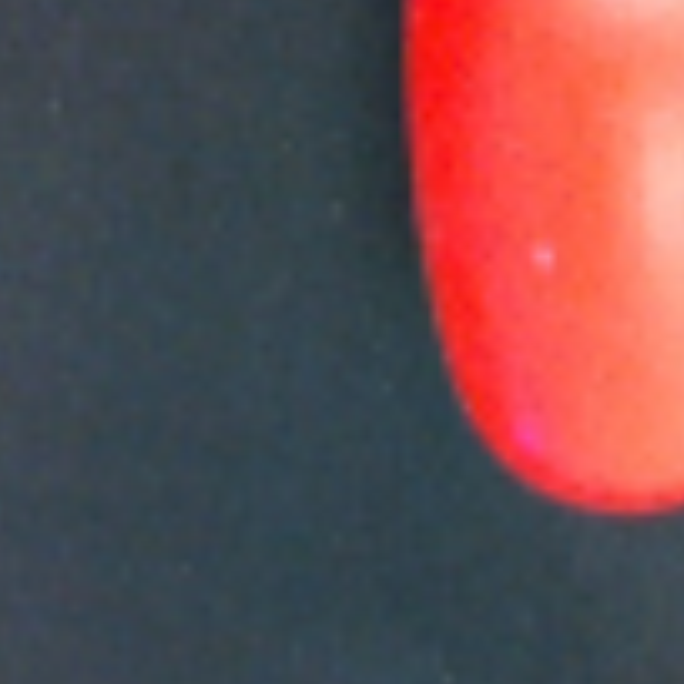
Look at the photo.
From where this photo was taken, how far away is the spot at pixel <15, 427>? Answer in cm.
17.4 cm
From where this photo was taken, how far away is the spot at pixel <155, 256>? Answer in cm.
16.4 cm
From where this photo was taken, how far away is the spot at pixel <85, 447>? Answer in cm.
17.5 cm
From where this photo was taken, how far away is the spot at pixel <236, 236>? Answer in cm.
16.3 cm
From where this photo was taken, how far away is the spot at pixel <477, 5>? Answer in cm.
12.4 cm
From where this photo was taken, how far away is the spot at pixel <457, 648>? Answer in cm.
18.2 cm
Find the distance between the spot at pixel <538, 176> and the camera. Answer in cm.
12.1 cm
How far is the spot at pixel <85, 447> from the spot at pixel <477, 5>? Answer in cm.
8.0 cm
